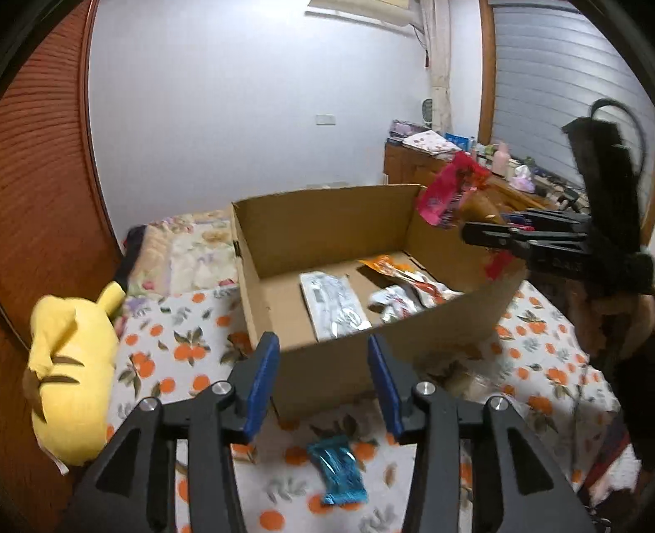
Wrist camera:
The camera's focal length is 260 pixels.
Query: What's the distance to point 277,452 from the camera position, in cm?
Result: It's 17.4 cm away.
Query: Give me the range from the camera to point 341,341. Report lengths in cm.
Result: I'd estimate 14.1 cm.
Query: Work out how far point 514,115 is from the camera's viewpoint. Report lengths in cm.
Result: Roughly 122.6 cm.
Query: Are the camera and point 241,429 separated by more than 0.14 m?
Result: No
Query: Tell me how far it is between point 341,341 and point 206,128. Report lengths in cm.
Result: roughly 196.9 cm
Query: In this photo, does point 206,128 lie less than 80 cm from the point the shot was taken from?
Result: No
